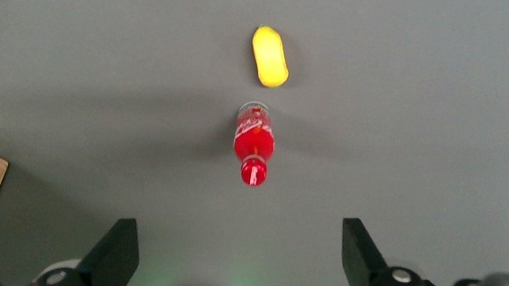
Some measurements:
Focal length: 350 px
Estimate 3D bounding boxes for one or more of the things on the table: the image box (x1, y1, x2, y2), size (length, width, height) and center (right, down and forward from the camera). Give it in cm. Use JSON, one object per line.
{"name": "red soda bottle", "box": [234, 102, 274, 187], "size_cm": [4.7, 4.2, 18.3], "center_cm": [0.0, -1.3, 45.1]}

